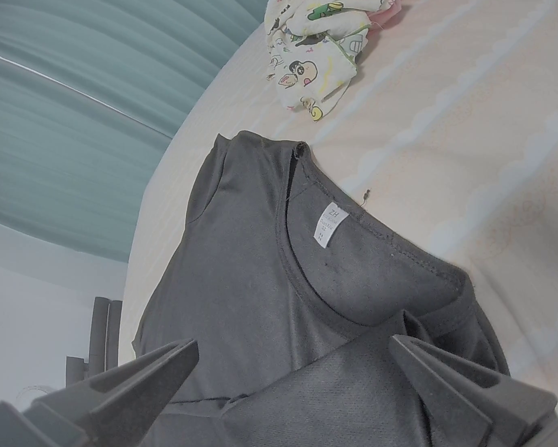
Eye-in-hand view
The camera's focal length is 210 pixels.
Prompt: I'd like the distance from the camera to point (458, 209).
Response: I'd say 9.8 cm.

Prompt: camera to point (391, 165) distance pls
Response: Looks like 13.8 cm.

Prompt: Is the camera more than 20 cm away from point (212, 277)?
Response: Yes.

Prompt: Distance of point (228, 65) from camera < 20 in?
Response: No.

